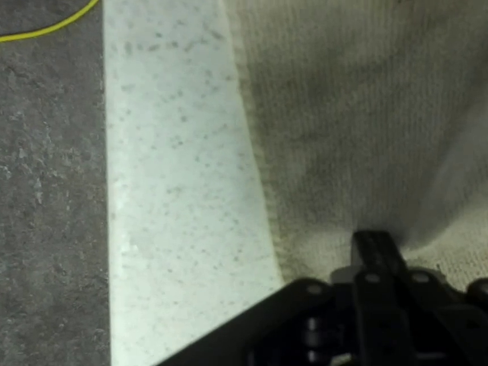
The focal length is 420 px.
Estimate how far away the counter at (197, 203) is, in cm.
14.0
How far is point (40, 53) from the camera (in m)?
0.916
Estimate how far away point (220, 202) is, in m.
0.147
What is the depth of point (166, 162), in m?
0.136
